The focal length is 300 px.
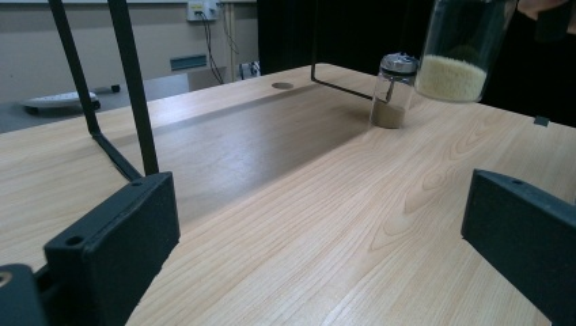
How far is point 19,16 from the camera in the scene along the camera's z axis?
113.7 centimetres

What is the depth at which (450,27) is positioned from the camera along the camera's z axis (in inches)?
9.74

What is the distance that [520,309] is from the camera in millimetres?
233

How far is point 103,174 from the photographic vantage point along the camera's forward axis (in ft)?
1.186

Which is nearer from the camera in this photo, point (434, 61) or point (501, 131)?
point (434, 61)

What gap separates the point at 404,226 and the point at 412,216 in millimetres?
21

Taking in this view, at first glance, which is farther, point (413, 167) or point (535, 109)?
point (535, 109)

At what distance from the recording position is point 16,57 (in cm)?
118.2

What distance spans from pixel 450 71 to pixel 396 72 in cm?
21.4

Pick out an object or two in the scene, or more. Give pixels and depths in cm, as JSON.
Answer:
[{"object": "smaller shaker", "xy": [393, 93], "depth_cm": 48.0}]

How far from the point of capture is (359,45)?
144.7 centimetres

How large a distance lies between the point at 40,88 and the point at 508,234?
1.695 metres

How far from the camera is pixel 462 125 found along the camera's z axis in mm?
542

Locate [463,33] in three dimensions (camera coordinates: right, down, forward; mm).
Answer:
(145, -108, 242)

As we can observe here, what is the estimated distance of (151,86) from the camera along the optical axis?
219.2 cm

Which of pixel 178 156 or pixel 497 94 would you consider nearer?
pixel 178 156

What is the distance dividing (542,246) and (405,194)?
292 millimetres

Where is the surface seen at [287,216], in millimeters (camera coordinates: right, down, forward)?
(-1, 56, 313)
